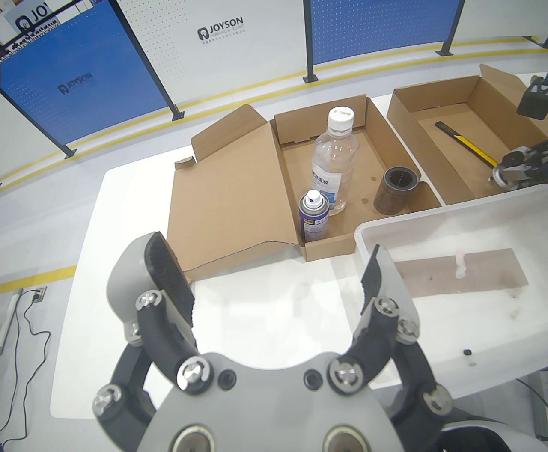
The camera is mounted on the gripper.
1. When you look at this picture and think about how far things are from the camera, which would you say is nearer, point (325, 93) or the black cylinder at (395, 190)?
the black cylinder at (395, 190)
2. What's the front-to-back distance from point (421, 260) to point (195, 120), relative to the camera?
around 185.0 cm
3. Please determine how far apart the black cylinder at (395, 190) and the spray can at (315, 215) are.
around 13.8 cm
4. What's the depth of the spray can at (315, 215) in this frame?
around 28.9 cm
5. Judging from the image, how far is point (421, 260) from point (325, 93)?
around 219.3 cm
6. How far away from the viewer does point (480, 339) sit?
around 25.8 cm
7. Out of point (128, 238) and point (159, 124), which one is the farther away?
point (159, 124)
